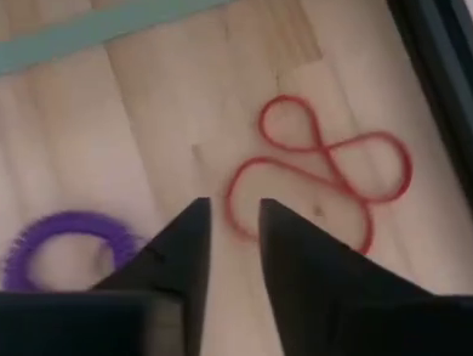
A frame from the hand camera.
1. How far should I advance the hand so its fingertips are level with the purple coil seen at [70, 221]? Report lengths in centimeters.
~4 cm.
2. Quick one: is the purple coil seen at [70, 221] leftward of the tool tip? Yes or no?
Yes.
